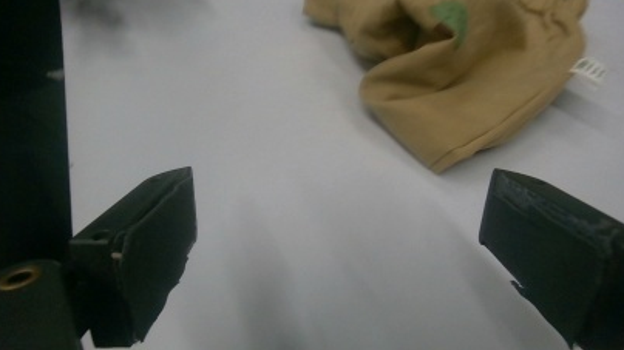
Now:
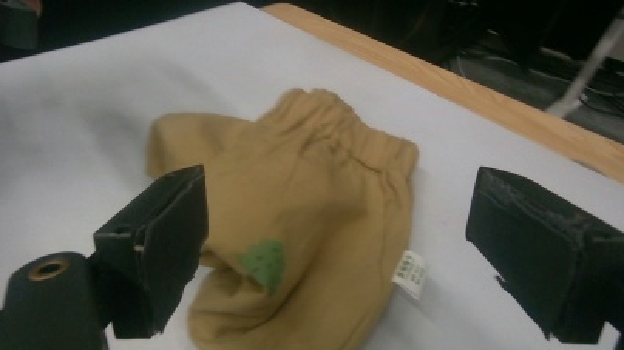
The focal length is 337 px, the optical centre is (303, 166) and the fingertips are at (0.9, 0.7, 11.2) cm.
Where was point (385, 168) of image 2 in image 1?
[550, 9]
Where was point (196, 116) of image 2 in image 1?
out of view
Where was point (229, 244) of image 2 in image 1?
out of view
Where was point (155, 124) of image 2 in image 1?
out of view
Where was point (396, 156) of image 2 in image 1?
out of view
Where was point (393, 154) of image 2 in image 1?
out of view
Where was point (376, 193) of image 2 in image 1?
[537, 32]
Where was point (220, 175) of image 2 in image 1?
out of view
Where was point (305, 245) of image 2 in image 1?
[480, 32]
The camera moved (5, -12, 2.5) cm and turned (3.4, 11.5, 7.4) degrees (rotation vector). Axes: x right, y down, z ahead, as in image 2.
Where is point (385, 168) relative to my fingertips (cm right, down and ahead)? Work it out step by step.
In image 1: (550, 9)
Lens distortion: small
With the camera's turn undone = (550, 9) rotated by (-3.4, -11.5, -7.4) degrees = (437, 25)
Shift in y = 25 - 168 = -143 px
Pixels from centre = 25 - 166 = -141 px
Depth = (focal length × move down - pixels from centre × move ahead) / shift = (337 × (-12) - (-141) × 2.5) / (-143) = (-4044 - (-352.5)) / (-143) = -3691.5 / (-143) = 25.8 cm
Right of the camera = (x - centre x) × depth / focal length = (385 - 303) × 25.8 / 337 = 6.3 cm
Down from the camera = (y - centre y) × depth / focal length = (168 - 166) × 25.8 / 337 = 0.2 cm
From the fingertips = (right, down, depth) - fingertips = (6.3, 0.2, 25.8) - (0.9, 0.7, 11.2) = (5.4, -0.5, 14.6) cm
Between the fingers? no
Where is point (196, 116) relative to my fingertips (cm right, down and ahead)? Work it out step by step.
In image 1: out of view, so can't triangulate
Estimated depth ≈ 26.7 cm
Right of the camera = (x - centre x) × depth / focal length = (196 - 303) × 26.7 / 337 = -8.5 cm
Down from the camera = (y - centre y) × depth / focal length = (116 - 166) × 26.7 / 337 = -4.0 cm
From the fingertips = (right, down, depth) - fingertips = (-8.5, -4.0, 26.7) - (0.9, 0.7, 11.2) = (-9.4, -4.7, 15.5) cm
Between the fingers? no
